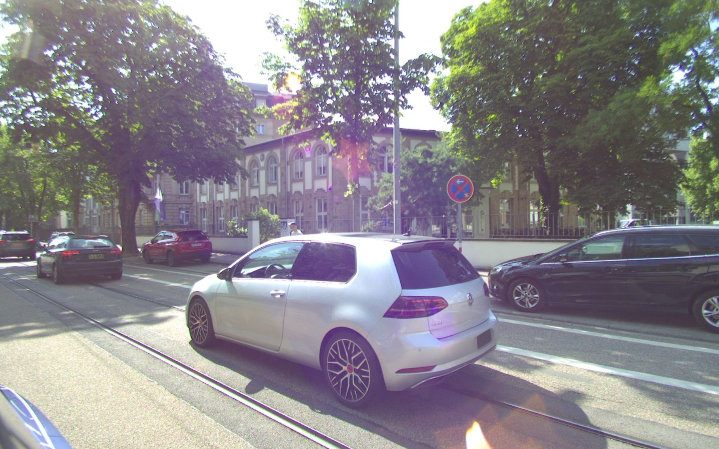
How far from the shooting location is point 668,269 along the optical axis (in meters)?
6.02

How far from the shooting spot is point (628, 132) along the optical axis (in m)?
17.4

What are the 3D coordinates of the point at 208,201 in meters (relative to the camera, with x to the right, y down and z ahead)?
(-14.38, -2.14, 37.00)

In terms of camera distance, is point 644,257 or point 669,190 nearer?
point 644,257

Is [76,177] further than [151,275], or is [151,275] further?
[76,177]

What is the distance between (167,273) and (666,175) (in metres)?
20.9

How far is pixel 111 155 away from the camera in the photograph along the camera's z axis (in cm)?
2194

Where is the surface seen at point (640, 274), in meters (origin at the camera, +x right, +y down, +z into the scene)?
(4.31, 0.74, 6.19)

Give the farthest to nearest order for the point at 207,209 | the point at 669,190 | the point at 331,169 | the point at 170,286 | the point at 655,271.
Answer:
the point at 207,209 > the point at 331,169 > the point at 669,190 > the point at 170,286 > the point at 655,271

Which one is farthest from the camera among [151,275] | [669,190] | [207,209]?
[207,209]

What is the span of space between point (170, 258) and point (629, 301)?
664 inches

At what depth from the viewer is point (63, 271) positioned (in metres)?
10.8

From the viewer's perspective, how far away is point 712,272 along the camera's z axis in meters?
5.72

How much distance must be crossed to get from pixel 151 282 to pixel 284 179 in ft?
59.8

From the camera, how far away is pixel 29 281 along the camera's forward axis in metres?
12.3

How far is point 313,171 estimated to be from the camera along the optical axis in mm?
27219

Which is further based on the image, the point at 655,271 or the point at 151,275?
the point at 151,275

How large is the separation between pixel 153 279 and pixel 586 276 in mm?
12126

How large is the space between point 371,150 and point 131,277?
31.1 ft

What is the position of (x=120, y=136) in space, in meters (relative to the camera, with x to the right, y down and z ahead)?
(-13.79, -4.91, 22.38)

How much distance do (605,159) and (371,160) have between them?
12143 mm

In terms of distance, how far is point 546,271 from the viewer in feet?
23.2

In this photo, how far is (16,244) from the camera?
20.9 meters
